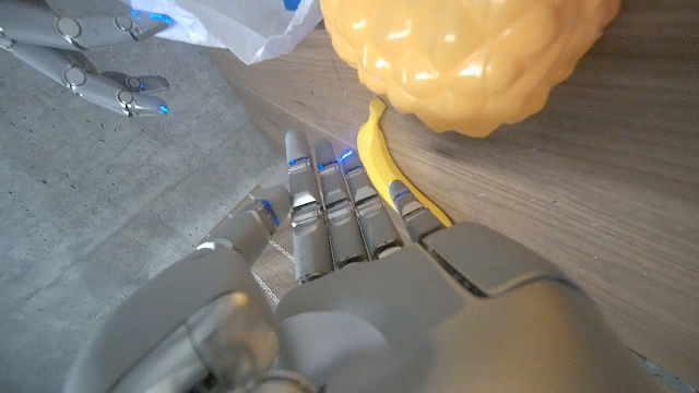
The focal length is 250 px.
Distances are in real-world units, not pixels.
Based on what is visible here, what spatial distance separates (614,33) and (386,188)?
206 millimetres

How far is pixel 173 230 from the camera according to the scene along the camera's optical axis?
3.155ft

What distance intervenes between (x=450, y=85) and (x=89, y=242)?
116.4 cm

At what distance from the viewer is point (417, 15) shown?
7.3cm

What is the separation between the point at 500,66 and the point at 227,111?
39.32 inches

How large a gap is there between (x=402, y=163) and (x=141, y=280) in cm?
114.7

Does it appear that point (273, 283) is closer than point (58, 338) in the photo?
Yes

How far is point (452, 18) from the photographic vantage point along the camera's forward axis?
6.7 centimetres

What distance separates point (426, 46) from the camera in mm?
76

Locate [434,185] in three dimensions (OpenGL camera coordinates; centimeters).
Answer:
(9.6, 1.7, -26.2)

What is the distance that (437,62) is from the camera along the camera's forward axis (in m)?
0.08

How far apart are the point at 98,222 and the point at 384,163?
1.01 metres

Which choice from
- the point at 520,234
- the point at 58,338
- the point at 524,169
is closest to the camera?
the point at 524,169

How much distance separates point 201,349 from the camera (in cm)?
4.9

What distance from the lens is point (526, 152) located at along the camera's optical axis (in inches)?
6.13

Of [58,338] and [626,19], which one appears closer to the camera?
[626,19]

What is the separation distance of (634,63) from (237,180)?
1.09 meters

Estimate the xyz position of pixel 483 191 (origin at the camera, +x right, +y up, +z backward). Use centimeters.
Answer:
(12.0, 0.8, -21.0)

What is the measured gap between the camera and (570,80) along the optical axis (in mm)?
115

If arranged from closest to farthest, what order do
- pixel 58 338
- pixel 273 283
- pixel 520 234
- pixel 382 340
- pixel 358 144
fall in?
1. pixel 382 340
2. pixel 520 234
3. pixel 358 144
4. pixel 273 283
5. pixel 58 338

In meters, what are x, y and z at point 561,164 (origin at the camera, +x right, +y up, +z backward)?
(0.128, 0.020, -0.144)

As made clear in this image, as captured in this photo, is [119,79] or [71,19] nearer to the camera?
[71,19]

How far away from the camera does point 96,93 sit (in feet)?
0.67
